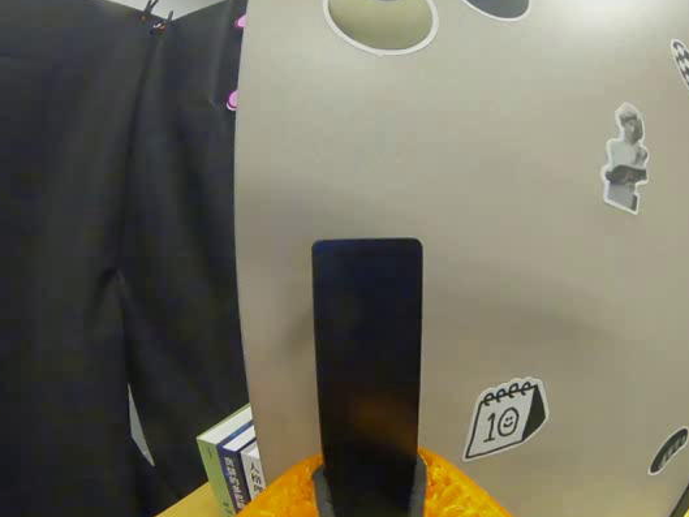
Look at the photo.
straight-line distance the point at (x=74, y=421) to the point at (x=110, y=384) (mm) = 129
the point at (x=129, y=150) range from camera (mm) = 832
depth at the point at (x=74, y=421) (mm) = 707
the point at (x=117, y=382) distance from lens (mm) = 785
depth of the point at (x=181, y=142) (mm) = 830
